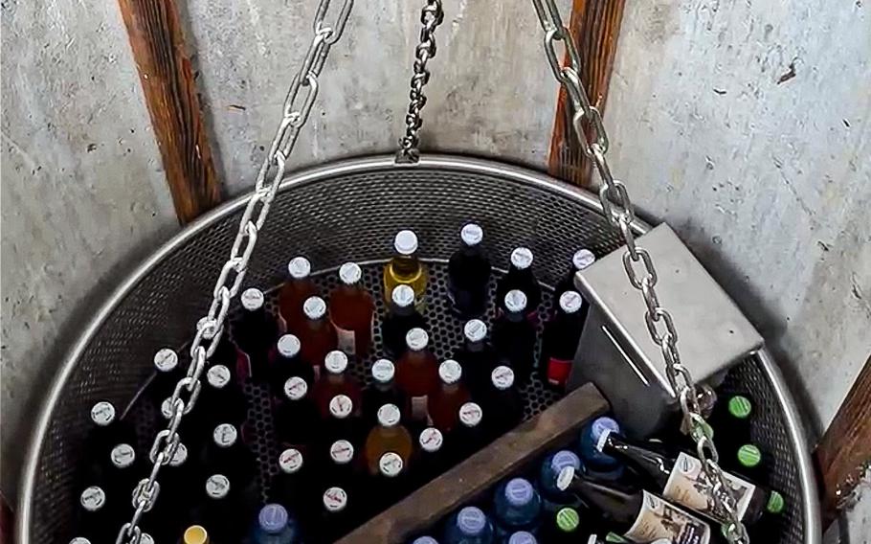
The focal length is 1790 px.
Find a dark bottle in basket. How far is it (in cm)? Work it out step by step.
Position in the image: (562, 340)
Opposite edges: (550, 387), (573, 291)
Size in the image = sqrt((573 - 550)**2 + (387 - 291)**2) = 99 px
Actual size ~ 12.9 cm
Depth = focal length * actual size / size in the image = 1790 * 12.9 / 99 = 233.2 cm
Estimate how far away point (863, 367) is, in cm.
206.5
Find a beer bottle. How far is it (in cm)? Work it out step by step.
Position in the image: (417, 373)
Opposite edges: (417, 328), (418, 421)
Size in the image = sqrt((418 - 417)**2 + (421 - 328)**2) = 93 px
Actual size ~ 11.8 cm
Depth = focal length * actual size / size in the image = 1790 * 11.8 / 93 = 227.1 cm
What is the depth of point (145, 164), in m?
2.247
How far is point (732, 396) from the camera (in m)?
2.245
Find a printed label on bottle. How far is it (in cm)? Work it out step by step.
Position in the image: (700, 486)
Opposite edges: (668, 478), (749, 502)
Size in the image = sqrt((749 - 668)**2 + (502 - 478)**2) = 84 px
Actual size ~ 10.1 cm
Depth = focal length * actual size / size in the image = 1790 * 10.1 / 84 = 215.2 cm
